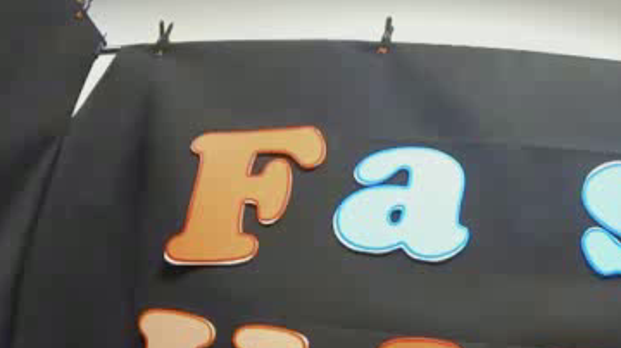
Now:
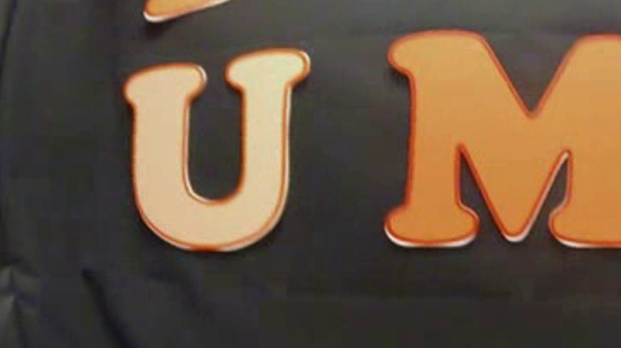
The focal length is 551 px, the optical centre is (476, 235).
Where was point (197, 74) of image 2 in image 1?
[207, 330]
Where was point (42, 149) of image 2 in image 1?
[56, 346]
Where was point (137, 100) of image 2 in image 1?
[149, 334]
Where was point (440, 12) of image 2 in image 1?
[427, 314]
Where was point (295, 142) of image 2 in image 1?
out of view
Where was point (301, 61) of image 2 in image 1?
[300, 344]
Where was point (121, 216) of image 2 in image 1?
out of view
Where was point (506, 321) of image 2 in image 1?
out of view
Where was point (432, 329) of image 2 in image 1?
out of view
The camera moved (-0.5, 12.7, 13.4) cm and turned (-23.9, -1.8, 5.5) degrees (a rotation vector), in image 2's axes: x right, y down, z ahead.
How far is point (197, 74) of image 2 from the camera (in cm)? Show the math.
Match in image 1: (207, 330)
Lens distortion: too large to triangulate
Estimated depth ≈ 71.1 cm
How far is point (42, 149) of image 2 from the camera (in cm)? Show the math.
Match in image 1: (56, 346)
Lens distortion: too large to triangulate
Estimated depth ≈ 69.5 cm
